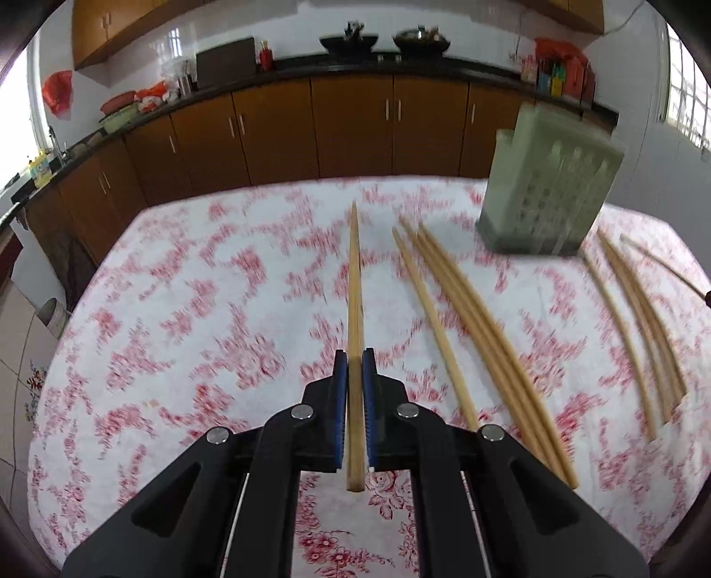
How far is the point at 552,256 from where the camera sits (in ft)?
0.783

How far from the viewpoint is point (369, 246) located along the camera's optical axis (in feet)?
0.817

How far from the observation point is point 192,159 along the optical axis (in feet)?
3.891

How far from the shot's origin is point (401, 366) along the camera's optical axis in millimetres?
170

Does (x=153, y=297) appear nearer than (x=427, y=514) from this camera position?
No

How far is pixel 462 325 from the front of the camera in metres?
0.189

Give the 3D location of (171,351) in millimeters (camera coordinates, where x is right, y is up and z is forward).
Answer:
(-143, -49, 175)

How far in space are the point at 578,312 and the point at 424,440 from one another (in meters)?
0.227

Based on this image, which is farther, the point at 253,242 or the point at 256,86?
the point at 256,86

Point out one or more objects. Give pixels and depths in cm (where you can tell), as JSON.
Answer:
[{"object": "chopstick", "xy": [354, 285]}, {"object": "holder", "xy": [551, 191], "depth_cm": 18.5}]

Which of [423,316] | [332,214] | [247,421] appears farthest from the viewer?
[332,214]

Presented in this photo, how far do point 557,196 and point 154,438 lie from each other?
0.373 meters

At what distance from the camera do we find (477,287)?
0.214 m

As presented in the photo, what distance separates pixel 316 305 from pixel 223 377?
8.7cm

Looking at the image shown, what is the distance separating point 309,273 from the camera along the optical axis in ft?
0.752

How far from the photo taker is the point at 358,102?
106.8 cm

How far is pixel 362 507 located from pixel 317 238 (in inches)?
8.81

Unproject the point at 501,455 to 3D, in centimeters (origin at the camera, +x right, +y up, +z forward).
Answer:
(3.7, -4.2, 5.2)
